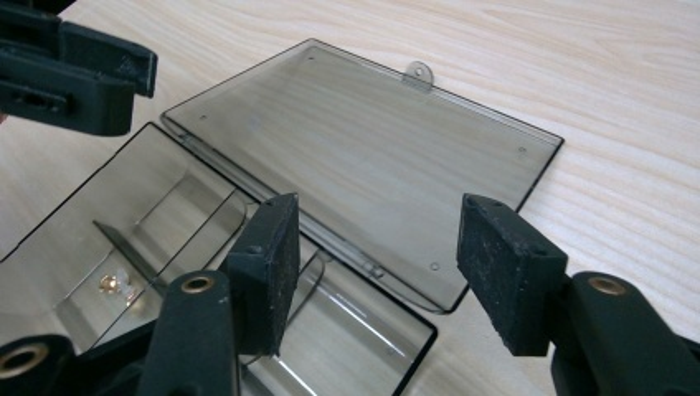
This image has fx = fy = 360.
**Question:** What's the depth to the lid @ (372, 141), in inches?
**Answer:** 8.4 inches

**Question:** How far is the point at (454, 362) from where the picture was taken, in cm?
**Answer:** 15.4 centimeters

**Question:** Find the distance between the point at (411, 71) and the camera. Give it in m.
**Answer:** 0.233 meters

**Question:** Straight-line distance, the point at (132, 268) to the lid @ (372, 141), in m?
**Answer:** 0.157 meters

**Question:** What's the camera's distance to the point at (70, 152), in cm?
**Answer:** 26.6 centimeters

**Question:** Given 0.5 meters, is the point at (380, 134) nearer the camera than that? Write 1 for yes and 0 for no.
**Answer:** 1

